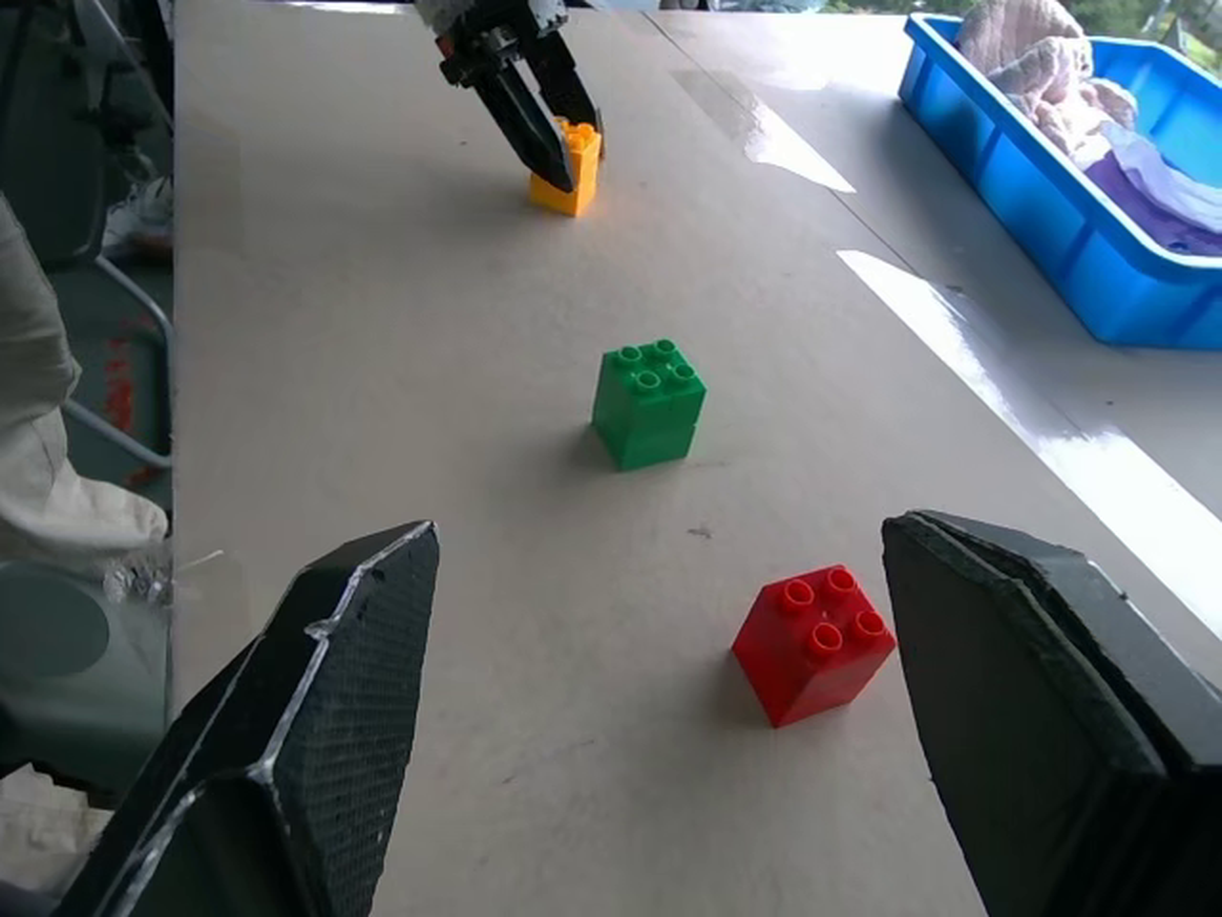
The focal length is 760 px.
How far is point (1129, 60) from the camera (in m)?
0.594
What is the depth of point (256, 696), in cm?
6.2
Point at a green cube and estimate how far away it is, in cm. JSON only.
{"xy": [650, 402], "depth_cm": 27.4}
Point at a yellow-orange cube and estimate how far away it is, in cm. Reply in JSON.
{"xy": [583, 188], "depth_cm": 40.9}
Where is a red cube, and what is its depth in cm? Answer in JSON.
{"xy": [816, 644], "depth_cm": 20.4}
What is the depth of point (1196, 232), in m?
0.469
